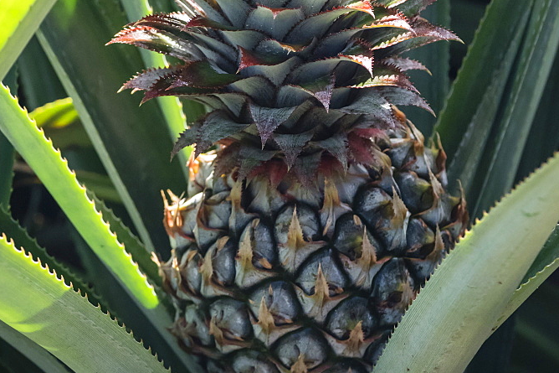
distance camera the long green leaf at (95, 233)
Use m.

The long green leaf at (95, 233) sits 0.475 m from the camera.

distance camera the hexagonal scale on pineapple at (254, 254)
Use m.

The hexagonal scale on pineapple at (254, 254) sits 0.475 m from the camera.

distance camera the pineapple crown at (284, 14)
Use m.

The pineapple crown at (284, 14) sits 0.457 m from the camera.

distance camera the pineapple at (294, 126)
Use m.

The pineapple at (294, 126) sits 0.482 m from the camera.

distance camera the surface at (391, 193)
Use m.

The surface at (391, 193) sits 0.484 m from the camera.

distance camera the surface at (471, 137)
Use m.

The surface at (471, 137) sits 0.563 m from the camera.

